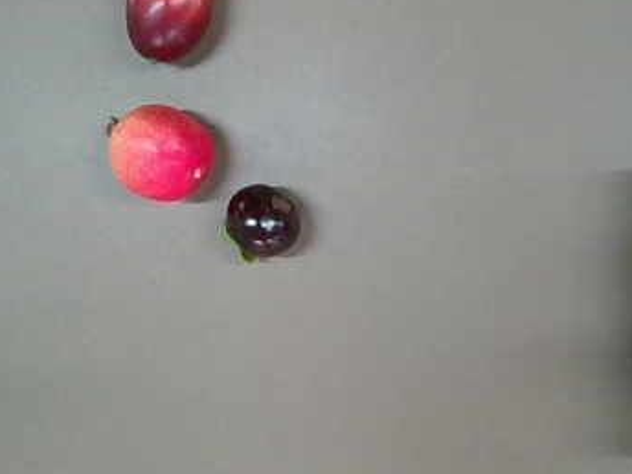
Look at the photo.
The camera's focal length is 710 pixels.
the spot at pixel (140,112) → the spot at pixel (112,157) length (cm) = 4
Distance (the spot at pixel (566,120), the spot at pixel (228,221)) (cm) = 29
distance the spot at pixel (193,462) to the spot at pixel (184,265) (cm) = 18
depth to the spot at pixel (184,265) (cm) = 65
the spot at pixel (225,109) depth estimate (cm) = 63
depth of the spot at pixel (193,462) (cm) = 67
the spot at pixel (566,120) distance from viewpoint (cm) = 58
